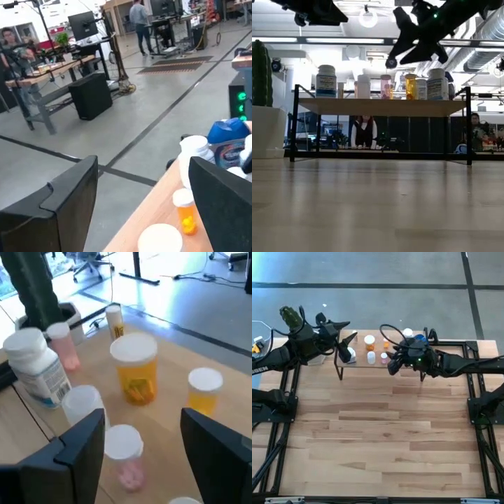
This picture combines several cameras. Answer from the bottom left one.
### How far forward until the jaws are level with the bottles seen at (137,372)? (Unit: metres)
0.105

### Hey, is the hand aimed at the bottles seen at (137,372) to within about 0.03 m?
Yes

